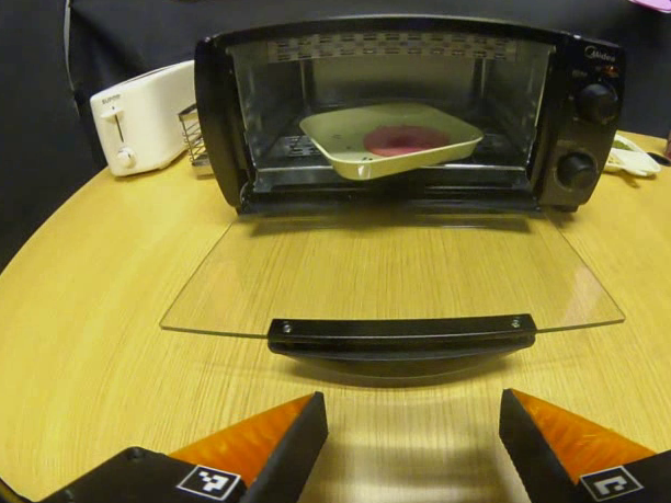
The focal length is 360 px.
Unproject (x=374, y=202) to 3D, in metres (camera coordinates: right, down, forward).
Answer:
(0.031, -0.046, 0.281)

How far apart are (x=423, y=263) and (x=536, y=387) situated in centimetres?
13.1

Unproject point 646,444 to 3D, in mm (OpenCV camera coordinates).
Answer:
(162, 126, 106)

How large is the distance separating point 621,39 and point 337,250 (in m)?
0.766

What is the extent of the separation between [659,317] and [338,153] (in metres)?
0.294

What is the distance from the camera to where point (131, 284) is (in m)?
0.275

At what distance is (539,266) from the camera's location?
0.230 metres

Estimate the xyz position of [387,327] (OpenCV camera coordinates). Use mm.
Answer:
(25, 43, 170)

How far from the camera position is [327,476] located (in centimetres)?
14.1

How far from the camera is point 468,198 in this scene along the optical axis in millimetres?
266

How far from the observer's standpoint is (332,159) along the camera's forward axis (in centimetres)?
26.2

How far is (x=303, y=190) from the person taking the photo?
0.950ft

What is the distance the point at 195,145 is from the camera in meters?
0.414

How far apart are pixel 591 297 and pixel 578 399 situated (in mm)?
93

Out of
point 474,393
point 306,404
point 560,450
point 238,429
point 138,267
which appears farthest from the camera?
point 138,267

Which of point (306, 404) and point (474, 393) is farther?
point (474, 393)

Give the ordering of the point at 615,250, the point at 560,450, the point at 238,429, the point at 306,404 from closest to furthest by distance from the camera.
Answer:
the point at 560,450 → the point at 238,429 → the point at 306,404 → the point at 615,250

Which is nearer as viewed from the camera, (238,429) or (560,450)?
(560,450)

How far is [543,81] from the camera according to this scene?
0.192m

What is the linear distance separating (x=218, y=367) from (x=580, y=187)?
1.007ft

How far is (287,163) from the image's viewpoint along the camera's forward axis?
0.315 m

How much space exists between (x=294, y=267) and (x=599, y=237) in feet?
0.864

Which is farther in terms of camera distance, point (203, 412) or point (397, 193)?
point (397, 193)
